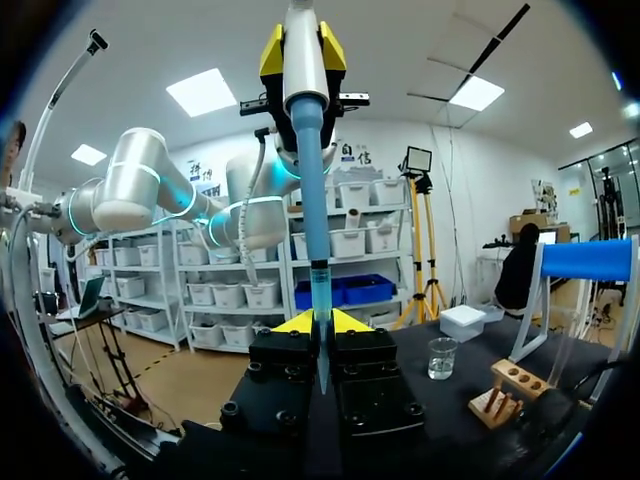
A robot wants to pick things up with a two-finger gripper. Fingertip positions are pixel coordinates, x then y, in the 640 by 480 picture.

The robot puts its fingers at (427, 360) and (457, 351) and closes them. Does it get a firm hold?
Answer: Yes

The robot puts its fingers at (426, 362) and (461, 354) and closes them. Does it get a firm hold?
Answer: Yes

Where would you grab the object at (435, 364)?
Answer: [[423, 355], [460, 355]]

